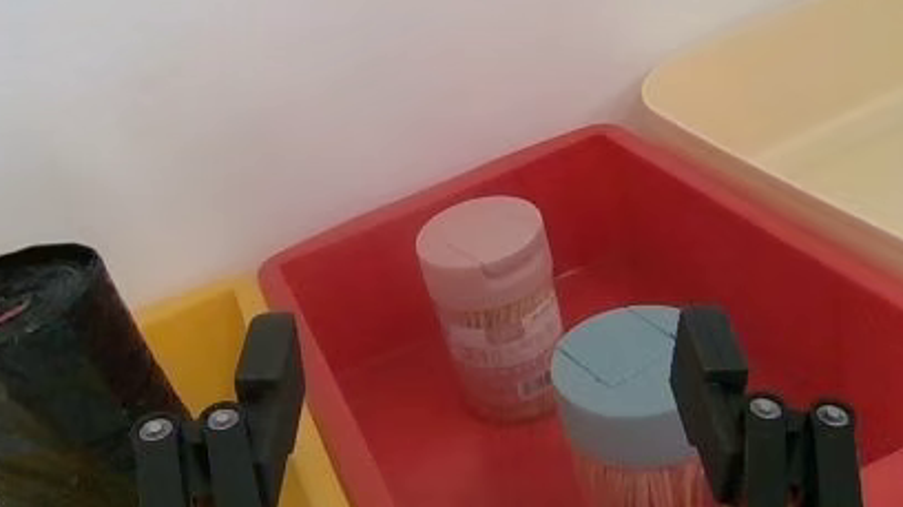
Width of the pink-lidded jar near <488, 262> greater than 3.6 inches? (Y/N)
N
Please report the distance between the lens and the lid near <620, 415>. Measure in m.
0.243 meters
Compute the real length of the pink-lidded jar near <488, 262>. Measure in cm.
9.4 centimeters
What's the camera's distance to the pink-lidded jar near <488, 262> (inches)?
12.9 inches
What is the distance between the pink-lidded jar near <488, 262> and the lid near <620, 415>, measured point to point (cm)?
10.1 centimeters
